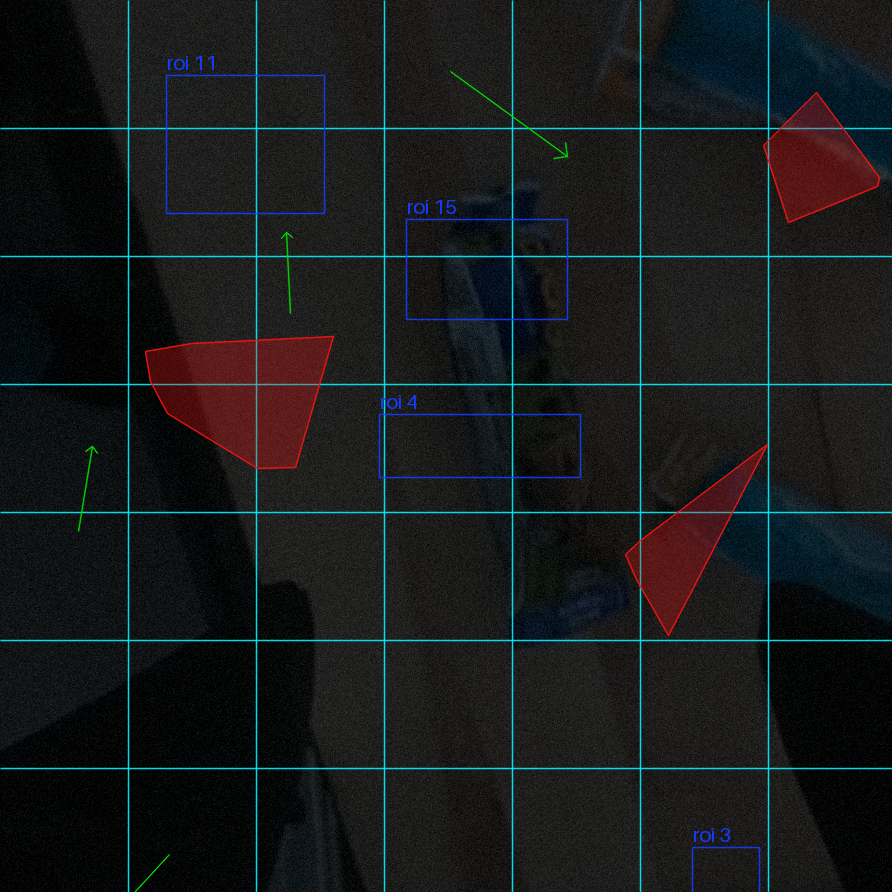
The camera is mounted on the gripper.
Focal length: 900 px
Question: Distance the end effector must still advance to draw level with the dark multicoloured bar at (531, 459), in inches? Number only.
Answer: 5.5

